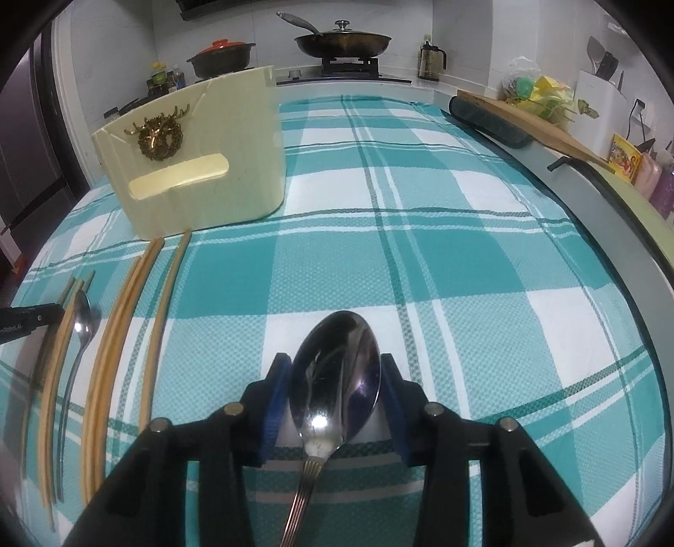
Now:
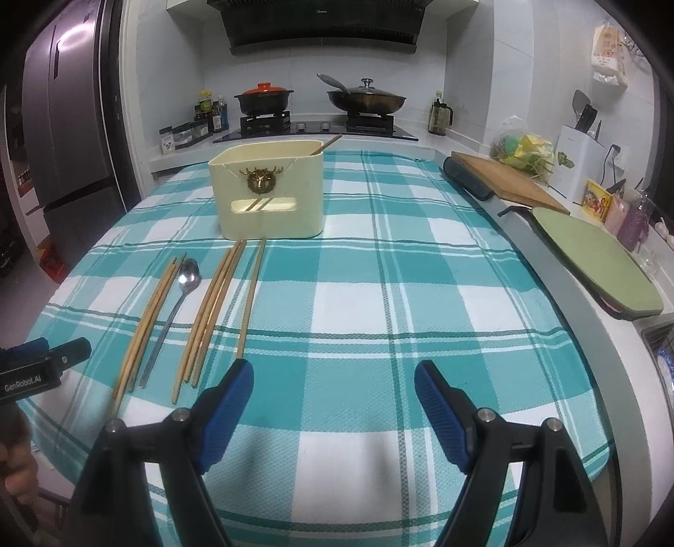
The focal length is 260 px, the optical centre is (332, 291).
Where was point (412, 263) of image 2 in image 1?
[446, 251]
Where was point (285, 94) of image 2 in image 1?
[245, 48]
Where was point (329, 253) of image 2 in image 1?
[292, 244]
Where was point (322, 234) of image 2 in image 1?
[283, 210]
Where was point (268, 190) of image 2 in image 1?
[172, 151]
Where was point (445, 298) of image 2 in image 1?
[515, 324]
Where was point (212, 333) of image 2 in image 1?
[107, 431]
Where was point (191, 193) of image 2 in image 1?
hidden
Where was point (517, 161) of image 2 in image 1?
[533, 106]
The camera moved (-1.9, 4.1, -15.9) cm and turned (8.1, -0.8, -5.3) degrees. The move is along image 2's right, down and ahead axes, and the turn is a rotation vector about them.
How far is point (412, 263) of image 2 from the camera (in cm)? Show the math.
Same point in image 1: (446, 251)
Lens distortion: too large to triangulate
Estimated depth ~ 33.4 cm
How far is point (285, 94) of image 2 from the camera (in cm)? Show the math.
Same point in image 1: (245, 48)
Lens distortion: too large to triangulate
Estimated depth ~ 80.6 cm
